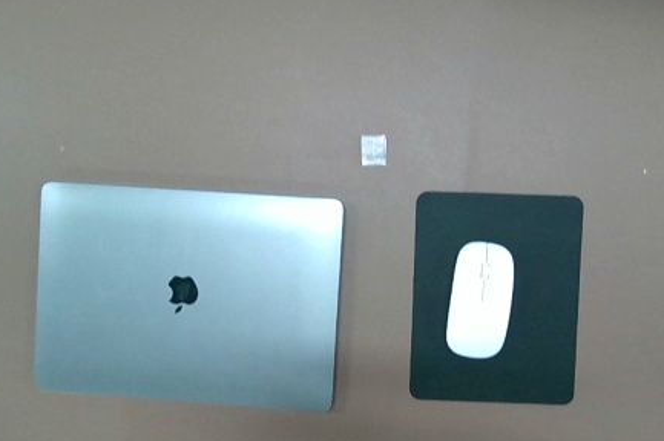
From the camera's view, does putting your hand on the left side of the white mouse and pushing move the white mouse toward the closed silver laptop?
no
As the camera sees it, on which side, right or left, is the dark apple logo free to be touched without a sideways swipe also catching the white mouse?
left
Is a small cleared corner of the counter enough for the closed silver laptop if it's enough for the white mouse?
no
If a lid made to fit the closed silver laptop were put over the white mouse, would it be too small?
no
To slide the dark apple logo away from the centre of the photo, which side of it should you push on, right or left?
right
